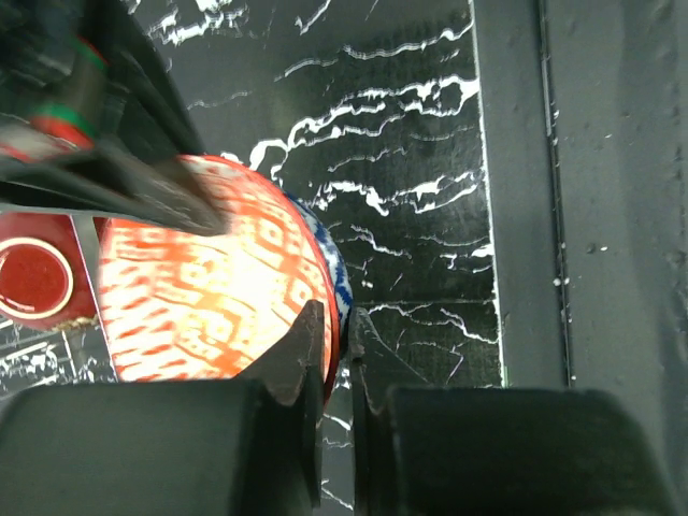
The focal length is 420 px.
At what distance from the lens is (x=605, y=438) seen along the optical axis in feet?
0.10

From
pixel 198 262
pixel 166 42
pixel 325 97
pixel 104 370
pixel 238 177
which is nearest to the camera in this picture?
pixel 238 177

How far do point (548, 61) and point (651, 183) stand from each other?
0.303 ft

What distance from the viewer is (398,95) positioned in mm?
286

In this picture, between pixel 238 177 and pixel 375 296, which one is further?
pixel 375 296

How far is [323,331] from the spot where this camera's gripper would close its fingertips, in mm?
25

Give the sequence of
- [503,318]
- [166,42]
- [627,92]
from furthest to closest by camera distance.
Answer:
[166,42], [503,318], [627,92]

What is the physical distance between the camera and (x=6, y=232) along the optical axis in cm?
28.9

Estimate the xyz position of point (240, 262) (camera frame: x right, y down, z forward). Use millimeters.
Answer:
(-43, 0, 171)

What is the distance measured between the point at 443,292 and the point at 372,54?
173 millimetres

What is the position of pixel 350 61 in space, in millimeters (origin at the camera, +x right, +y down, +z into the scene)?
(4, -142, 297)

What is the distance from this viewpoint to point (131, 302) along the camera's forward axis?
0.578ft

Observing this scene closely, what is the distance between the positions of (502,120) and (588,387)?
0.576ft

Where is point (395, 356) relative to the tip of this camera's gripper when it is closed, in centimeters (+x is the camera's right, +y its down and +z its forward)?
(1.3, 0.3, -5.2)

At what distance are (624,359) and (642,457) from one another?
0.871 ft

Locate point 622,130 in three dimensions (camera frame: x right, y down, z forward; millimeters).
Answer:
(158, -75, 236)

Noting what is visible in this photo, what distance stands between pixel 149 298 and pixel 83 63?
9.2cm

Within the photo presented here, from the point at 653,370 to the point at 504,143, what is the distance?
161 mm

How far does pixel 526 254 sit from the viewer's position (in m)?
0.27

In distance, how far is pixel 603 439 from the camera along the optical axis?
0.03 metres

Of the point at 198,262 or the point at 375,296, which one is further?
the point at 375,296

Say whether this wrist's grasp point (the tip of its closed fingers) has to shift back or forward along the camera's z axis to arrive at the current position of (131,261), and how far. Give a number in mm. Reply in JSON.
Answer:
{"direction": "forward", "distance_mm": 23}

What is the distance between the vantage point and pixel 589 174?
9.65 inches

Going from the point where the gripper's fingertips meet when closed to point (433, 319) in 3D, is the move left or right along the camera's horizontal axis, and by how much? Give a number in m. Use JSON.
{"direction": "right", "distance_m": 0.064}

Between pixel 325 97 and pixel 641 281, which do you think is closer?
pixel 641 281

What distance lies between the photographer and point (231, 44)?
1.099 ft

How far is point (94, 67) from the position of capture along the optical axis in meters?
0.13
